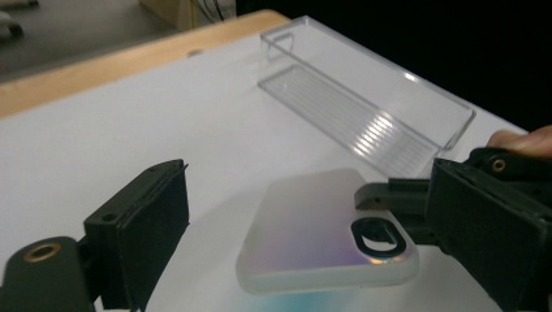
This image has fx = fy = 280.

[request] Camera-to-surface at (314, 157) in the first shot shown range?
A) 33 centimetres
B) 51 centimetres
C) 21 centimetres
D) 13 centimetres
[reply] A
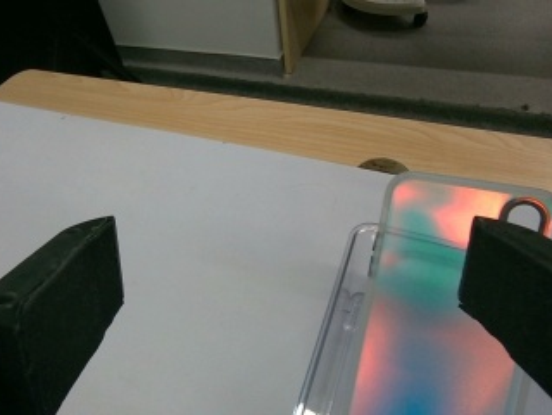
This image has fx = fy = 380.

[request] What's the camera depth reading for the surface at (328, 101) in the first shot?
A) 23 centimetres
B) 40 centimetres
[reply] B
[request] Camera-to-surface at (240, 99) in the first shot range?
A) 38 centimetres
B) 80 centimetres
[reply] A
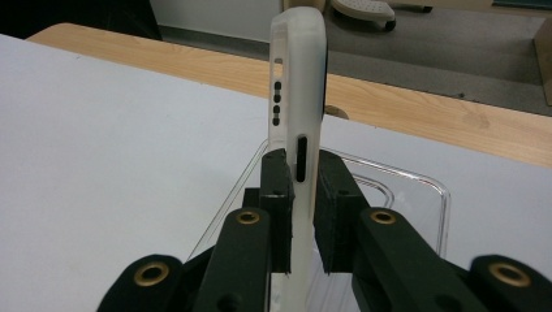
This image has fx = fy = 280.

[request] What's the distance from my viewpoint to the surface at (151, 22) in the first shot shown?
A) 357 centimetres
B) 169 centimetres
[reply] B
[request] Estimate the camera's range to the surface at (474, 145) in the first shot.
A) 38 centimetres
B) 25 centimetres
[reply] A
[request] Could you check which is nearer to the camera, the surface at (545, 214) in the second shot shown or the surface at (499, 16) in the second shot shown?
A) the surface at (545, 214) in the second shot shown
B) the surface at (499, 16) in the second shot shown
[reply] A
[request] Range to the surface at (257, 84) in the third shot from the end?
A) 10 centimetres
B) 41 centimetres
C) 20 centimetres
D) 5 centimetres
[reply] B
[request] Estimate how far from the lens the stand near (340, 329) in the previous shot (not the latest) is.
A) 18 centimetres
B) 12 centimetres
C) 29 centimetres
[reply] A
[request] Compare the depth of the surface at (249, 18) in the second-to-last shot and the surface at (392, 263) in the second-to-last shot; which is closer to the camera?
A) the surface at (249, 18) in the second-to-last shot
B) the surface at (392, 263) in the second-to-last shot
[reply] B
